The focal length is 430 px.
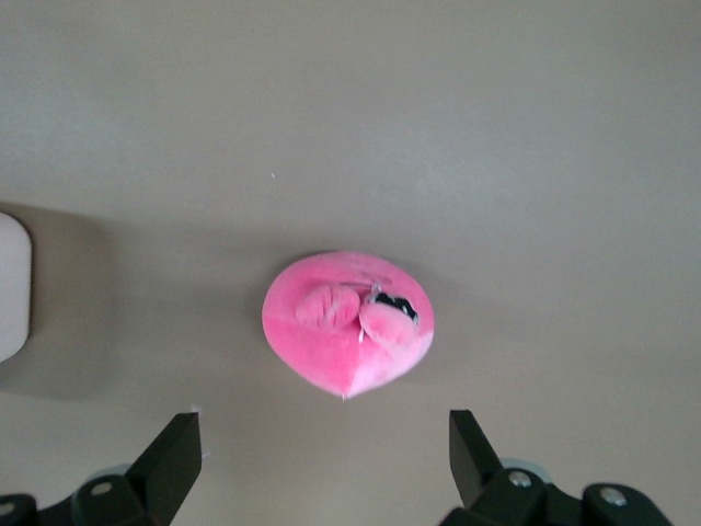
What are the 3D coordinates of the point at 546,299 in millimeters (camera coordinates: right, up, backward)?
(244, -44, -533)

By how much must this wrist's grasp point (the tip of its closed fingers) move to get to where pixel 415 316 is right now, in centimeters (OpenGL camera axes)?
(6.7, 1.4, -21.7)

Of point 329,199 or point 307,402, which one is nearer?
point 329,199

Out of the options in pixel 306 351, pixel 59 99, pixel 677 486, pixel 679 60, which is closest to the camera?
pixel 306 351

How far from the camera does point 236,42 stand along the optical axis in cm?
50.3

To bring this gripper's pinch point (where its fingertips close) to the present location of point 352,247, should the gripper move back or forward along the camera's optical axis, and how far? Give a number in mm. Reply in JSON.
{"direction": "forward", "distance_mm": 370}

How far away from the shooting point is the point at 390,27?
1.623ft

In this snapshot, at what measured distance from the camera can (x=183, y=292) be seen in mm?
550

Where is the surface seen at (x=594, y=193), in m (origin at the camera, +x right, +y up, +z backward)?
(0.294, 0.087, -0.513)

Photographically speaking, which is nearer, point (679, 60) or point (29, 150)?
point (679, 60)

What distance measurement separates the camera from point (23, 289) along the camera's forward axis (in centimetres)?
53.2

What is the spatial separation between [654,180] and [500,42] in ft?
0.819

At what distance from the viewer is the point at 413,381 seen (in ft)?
1.824

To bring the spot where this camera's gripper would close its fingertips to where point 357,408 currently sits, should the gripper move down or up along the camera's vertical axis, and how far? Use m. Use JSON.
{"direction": "down", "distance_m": 0.131}

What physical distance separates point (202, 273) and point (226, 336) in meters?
0.089

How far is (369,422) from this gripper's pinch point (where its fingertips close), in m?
0.431

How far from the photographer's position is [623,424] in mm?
553

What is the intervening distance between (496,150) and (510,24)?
14.4 centimetres

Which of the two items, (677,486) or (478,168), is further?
(677,486)

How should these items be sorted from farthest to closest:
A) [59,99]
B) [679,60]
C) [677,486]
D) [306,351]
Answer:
[677,486] → [59,99] → [679,60] → [306,351]

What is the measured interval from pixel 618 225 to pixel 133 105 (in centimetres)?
61.5

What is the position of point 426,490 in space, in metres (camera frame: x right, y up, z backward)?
(0.101, -0.309, -0.577)

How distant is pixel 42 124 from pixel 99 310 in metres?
0.244

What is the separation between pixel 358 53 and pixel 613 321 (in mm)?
459

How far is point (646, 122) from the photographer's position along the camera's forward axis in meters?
0.498

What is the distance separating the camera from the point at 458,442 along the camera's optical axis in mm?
134

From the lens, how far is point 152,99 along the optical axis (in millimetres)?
516
